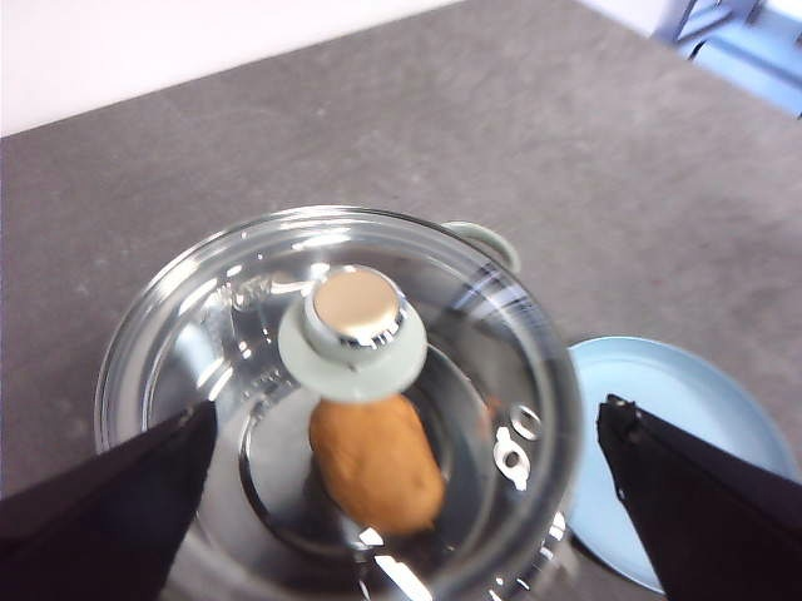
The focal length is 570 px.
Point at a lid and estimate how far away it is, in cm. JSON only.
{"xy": [263, 525], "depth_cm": 34.9}
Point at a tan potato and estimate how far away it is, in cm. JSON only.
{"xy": [380, 470], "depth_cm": 30.3}
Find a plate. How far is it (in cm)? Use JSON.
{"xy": [674, 385], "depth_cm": 48.1}
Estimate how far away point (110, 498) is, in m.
0.091
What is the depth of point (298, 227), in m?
0.372
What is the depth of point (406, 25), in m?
0.847
